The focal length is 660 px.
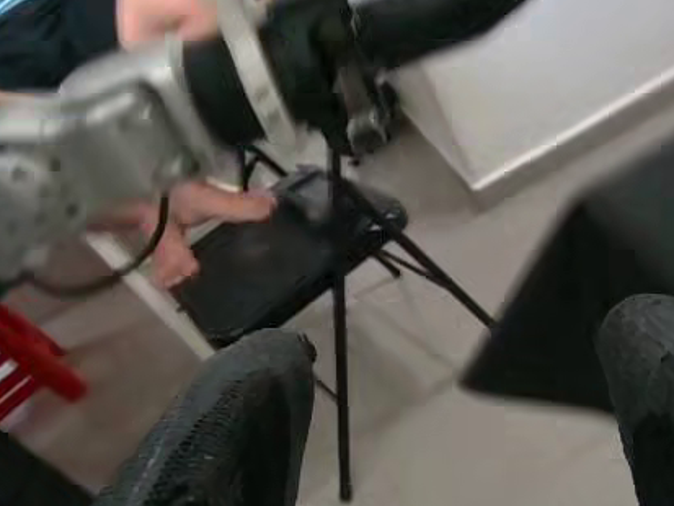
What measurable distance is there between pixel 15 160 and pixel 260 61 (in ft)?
0.333

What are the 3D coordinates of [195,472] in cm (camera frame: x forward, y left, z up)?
(6.7, 1.4, -2.2)

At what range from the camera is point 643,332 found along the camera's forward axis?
0.274ft

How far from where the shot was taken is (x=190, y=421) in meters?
0.073

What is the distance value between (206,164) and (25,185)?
0.225 ft

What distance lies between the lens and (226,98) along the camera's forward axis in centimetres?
26.1

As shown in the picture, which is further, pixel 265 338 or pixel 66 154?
pixel 66 154

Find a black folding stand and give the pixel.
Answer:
(302, 235)

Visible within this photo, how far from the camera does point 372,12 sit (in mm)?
257

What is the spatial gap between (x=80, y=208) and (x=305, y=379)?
0.213 m

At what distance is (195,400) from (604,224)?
0.273 meters

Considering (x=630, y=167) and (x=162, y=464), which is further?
(x=630, y=167)

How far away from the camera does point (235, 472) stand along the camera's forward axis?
0.232 feet

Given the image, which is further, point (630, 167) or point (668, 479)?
point (630, 167)

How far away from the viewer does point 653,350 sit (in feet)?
0.258

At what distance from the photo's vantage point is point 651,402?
0.252 feet

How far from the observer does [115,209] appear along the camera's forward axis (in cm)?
28.8

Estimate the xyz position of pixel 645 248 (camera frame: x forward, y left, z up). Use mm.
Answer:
(282, -137, 2)
